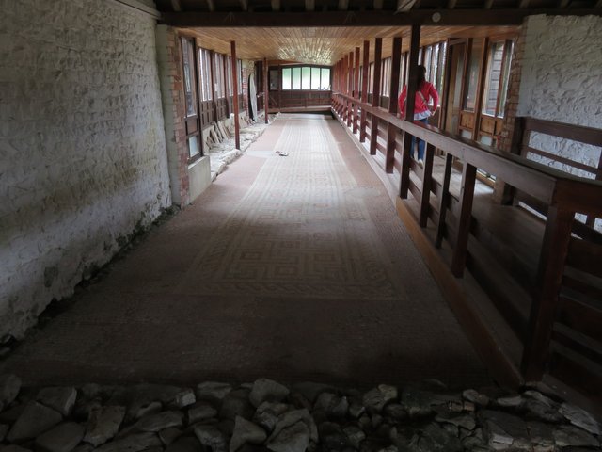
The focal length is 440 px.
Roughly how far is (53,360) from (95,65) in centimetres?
256

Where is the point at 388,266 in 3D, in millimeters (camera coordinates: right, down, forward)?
(813, 382, 4148)

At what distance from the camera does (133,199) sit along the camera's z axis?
4789mm

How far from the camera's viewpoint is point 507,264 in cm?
270

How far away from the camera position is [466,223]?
313 cm

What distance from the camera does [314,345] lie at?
2.93m

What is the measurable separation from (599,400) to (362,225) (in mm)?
3455

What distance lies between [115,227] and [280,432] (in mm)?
3114

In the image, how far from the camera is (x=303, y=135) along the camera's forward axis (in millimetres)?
14453

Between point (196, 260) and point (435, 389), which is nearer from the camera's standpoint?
point (435, 389)

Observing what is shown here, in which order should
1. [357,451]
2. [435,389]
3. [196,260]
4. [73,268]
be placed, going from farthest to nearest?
[196,260], [73,268], [435,389], [357,451]

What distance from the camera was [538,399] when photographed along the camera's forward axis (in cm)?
212

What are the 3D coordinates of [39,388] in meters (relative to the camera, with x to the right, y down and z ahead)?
(-1.47, 0.91, 2.50)

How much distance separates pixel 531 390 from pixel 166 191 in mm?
4768

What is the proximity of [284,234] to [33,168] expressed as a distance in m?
2.56

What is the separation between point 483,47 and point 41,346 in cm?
702

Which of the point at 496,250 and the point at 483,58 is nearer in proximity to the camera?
the point at 496,250

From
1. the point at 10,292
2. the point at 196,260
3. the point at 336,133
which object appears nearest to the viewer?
the point at 10,292

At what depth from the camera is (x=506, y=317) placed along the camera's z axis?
8.75 feet

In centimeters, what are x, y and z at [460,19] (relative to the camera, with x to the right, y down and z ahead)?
(189, -245, 526)

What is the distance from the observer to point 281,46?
11.4 metres

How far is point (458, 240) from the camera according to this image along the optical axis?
3.25 meters
